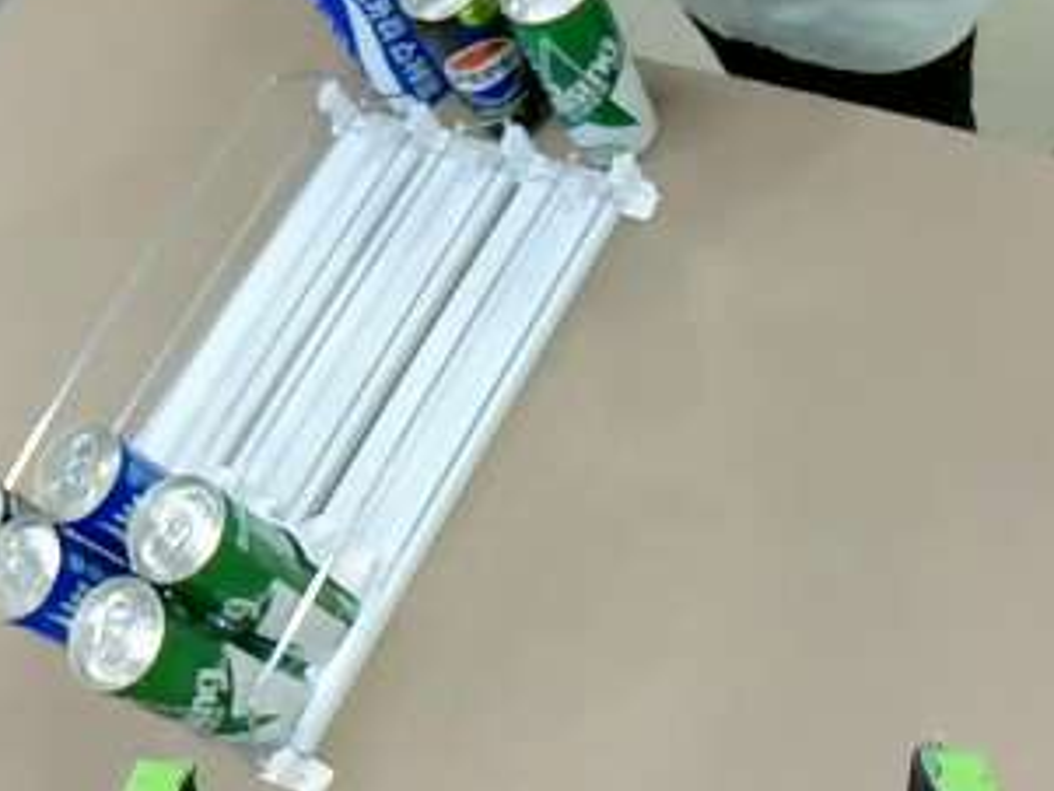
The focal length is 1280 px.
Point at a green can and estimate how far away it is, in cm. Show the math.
Position in the image: (558, 1)
Edges: (538, 76), (621, 39)
Apparent size = √((621 − 538)² + (76 − 39)²) = 91 px
True size ≈ 4.9 cm
Depth = focal length × true size ÷ apparent size = 1280 × 4.9 ÷ 91 = 68.9 cm
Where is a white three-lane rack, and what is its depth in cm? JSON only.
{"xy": [411, 253], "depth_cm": 74.5}
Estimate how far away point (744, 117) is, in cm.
72.3
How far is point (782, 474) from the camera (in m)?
0.62
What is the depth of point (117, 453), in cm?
57.3
